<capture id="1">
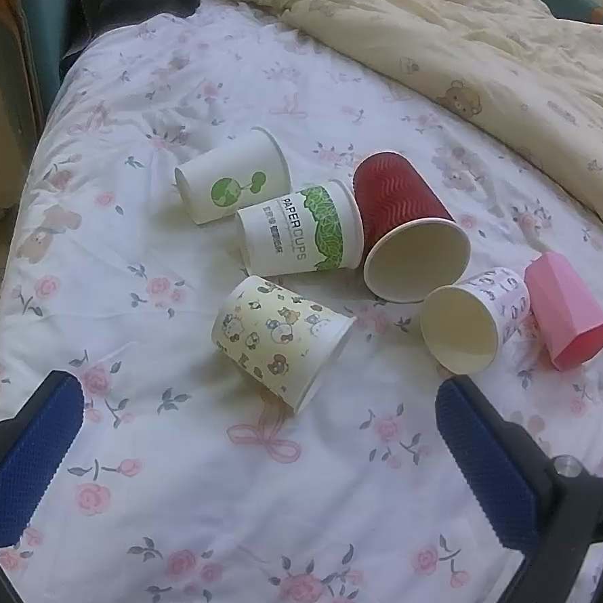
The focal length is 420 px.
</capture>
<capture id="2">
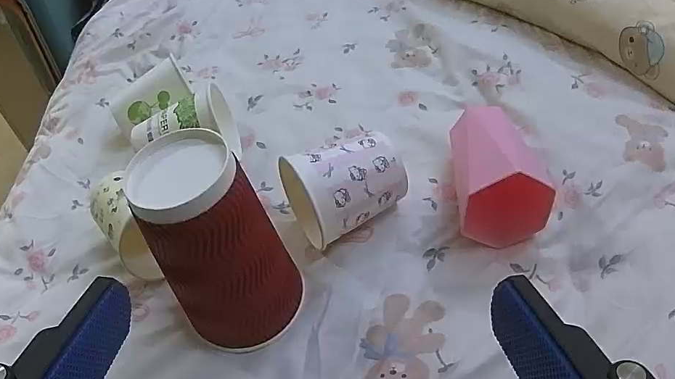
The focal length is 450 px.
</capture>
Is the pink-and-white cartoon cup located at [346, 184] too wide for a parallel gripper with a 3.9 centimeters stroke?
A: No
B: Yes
B
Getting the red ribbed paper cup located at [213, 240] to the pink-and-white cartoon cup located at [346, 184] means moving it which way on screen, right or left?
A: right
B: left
A
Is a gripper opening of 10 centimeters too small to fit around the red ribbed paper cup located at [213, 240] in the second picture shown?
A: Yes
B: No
B
